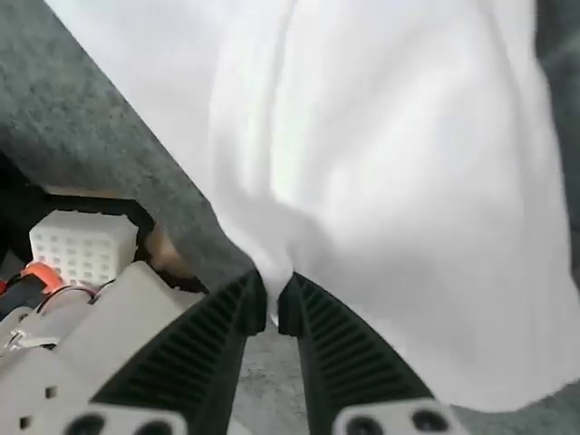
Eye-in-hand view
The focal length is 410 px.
Prompt: Which would the camera see as farther away: pixel 33,48 or pixel 529,411?
Options: pixel 33,48 | pixel 529,411
Response: pixel 529,411

Prompt: What depth does the camera see pixel 390,57 at?
Options: 0.036 meters | 0.113 meters | 0.064 meters
Response: 0.113 meters

Prompt: Give me the direct distance from pixel 201,256 to pixel 33,48.
Options: 0.112 meters | 0.220 meters
Response: 0.112 meters

Prompt: how far is pixel 249,165 from pixel 390,57 in real life
Options: 0.358 meters | 0.197 meters | 0.109 meters | 0.060 meters
Response: 0.060 meters

